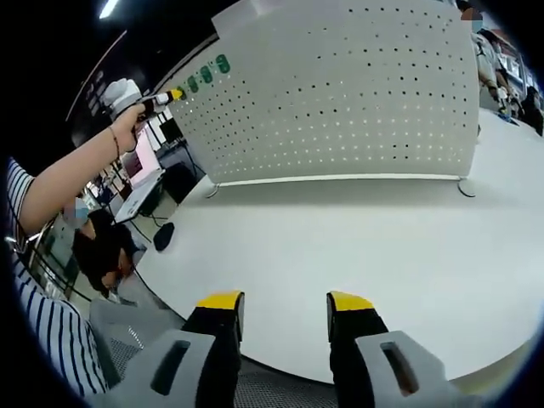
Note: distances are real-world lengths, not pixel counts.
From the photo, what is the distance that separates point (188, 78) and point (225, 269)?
17.13 inches

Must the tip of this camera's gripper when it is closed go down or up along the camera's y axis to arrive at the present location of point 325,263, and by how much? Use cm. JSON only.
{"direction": "down", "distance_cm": 2.5}

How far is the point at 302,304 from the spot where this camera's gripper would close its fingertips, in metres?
0.118

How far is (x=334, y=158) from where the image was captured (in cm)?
35.0

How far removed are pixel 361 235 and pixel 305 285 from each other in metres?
0.116

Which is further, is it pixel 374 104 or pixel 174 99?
pixel 174 99

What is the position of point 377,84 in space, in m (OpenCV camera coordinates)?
(0.154, -0.201, 0.209)

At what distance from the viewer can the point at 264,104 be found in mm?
309

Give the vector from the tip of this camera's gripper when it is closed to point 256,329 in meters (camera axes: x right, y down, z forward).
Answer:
(-0.048, 0.113, 0.080)

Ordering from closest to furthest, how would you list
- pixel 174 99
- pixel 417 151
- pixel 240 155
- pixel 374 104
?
1. pixel 374 104
2. pixel 417 151
3. pixel 174 99
4. pixel 240 155

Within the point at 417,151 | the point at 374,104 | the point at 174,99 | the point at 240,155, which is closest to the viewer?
the point at 374,104

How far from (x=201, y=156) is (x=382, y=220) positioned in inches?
19.73

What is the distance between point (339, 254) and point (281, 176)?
0.253 meters

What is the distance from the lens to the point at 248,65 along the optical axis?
252 millimetres

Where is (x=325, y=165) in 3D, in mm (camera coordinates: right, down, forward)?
(91, -93, 371)

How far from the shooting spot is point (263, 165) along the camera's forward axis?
434 millimetres

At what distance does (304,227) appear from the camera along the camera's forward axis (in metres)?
0.318

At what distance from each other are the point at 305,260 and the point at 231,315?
0.662 feet

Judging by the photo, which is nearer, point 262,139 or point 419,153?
point 419,153

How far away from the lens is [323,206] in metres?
0.339

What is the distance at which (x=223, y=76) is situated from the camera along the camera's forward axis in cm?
28.0

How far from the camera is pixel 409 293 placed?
0.555 ft

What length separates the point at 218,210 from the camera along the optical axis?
0.460 meters

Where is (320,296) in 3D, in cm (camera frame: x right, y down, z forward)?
(5.1, 11.8, 21.8)

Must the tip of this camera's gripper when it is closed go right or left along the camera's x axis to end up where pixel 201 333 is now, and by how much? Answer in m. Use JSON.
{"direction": "left", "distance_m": 0.048}

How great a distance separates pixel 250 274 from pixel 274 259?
47mm

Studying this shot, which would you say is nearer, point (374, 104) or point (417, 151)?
point (374, 104)
